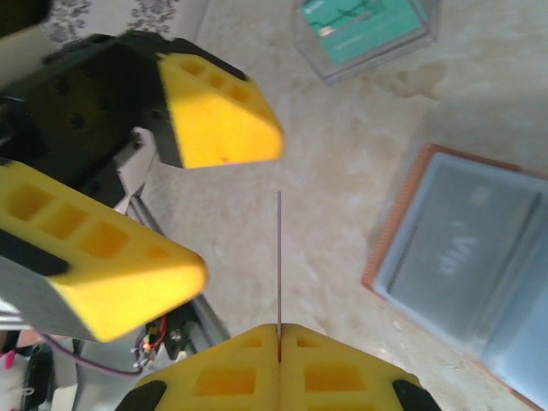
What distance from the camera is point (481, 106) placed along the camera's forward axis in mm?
211

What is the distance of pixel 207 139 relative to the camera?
0.555ft

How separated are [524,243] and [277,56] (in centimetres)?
32.9

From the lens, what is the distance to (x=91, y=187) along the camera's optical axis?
0.522 ft

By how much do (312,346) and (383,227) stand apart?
7.23 inches

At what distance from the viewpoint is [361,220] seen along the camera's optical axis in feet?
0.864

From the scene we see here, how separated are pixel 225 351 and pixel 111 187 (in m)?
0.123

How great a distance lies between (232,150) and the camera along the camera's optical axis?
16.9 centimetres

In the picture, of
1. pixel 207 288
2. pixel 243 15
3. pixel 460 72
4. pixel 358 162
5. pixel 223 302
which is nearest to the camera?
pixel 460 72

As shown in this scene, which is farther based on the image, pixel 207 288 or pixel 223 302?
pixel 207 288

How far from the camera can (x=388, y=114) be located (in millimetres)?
265

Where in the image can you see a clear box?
[365,25]

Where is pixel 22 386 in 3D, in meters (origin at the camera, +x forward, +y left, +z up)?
(0.716, 0.514, -0.370)

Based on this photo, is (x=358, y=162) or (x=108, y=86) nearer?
(x=108, y=86)

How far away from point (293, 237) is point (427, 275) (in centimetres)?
13.7

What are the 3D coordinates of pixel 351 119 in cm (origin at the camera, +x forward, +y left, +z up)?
(29.6, -6.4, 7.2)

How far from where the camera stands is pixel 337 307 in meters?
0.263

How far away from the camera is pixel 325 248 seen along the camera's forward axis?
28.5cm
